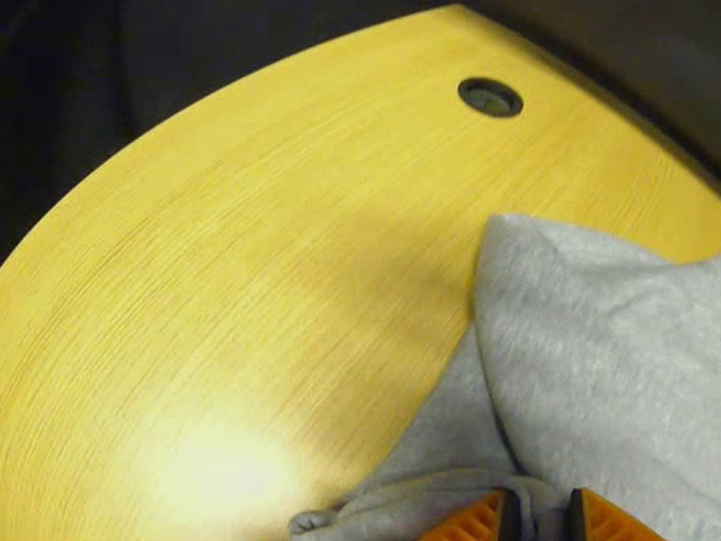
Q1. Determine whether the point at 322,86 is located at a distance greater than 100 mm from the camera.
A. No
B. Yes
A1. B

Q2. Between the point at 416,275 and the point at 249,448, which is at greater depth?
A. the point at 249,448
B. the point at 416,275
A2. B

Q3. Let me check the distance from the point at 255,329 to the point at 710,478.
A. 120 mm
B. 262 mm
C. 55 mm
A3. B

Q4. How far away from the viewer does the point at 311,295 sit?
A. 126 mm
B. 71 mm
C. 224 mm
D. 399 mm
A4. C

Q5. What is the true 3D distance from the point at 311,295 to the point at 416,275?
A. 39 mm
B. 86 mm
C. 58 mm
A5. C

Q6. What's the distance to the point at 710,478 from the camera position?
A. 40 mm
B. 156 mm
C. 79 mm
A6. B

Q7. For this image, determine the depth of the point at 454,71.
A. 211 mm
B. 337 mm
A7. B

